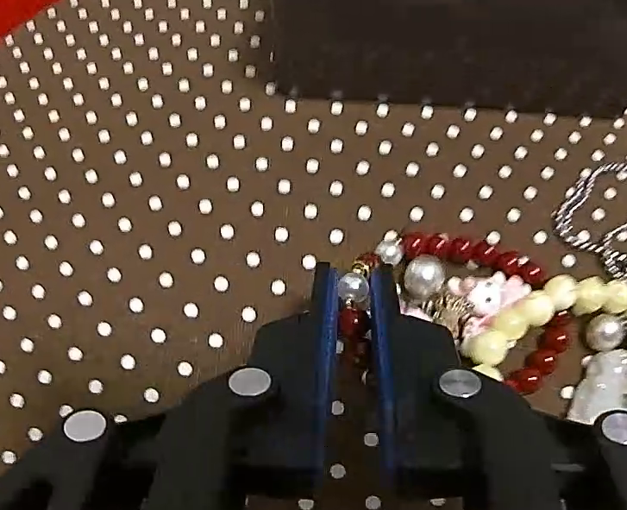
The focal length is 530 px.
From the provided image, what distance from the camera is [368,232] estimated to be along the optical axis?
16.0 centimetres

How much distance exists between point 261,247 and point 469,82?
92mm

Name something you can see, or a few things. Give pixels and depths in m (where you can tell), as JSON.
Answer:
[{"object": "striped cord necklace", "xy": [607, 196]}, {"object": "cream bead bracelet", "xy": [611, 301]}, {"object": "brown polka-dot tablecloth", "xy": [111, 213], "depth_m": 0.160}, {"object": "empty dark box", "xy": [439, 23], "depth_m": 0.151}, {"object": "red bead bracelet", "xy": [482, 254]}]

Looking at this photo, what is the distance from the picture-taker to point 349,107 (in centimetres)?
18.3

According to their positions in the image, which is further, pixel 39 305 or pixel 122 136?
pixel 122 136

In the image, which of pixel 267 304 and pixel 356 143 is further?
pixel 356 143

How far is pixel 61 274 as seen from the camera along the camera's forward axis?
150mm

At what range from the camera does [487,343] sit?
0.13m

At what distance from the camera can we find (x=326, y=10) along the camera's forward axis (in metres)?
0.15

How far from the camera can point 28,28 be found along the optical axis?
0.20 metres

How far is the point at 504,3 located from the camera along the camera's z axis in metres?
0.14

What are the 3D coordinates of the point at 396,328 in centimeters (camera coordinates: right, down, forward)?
(1.4, 1.3, 9.2)

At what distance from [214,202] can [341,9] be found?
72 mm

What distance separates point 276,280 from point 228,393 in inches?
3.12

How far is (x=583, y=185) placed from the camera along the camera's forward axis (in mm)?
170

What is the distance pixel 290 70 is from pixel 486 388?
134mm

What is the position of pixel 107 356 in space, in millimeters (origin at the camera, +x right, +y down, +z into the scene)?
(-58, 30, 140)

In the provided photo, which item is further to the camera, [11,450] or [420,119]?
[420,119]
